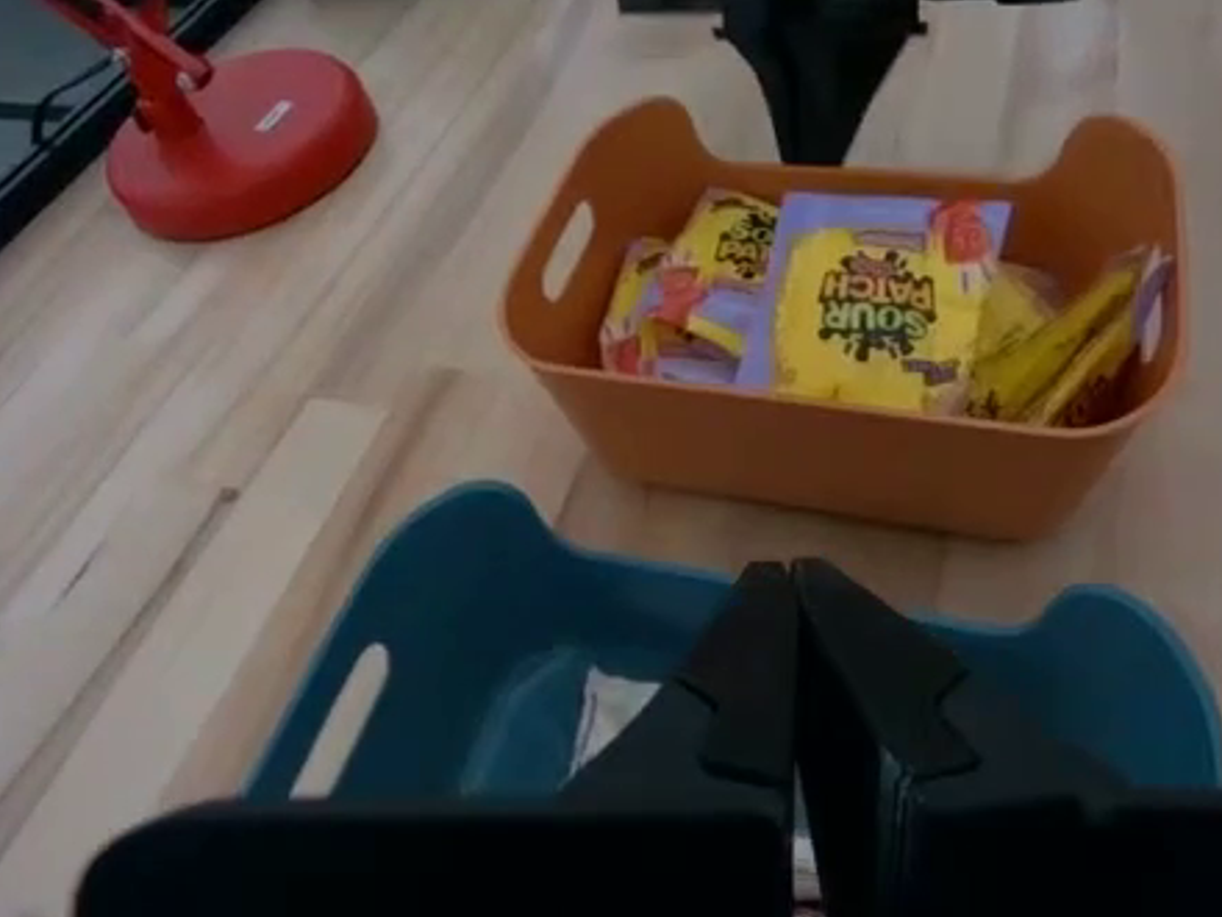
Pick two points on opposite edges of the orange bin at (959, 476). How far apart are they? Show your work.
Physical size ≈ 20.3 cm
Edge pixels: (503, 307), (1183, 332)
Size in the image = √((1183 - 503)² + (332 - 307)²) = 680 px
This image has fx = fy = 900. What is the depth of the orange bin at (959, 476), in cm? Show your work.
Distance from the camera = focal length · physical size / size in the image = 900 · 20.3 / 680 = 26.9 cm
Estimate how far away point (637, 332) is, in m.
0.320
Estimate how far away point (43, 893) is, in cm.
28.1
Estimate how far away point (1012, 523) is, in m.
0.287
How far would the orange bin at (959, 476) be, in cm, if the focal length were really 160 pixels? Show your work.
Distance from the camera = focal length · physical size / size in the image = 160 · 20.3 / 680 = 4.8 cm
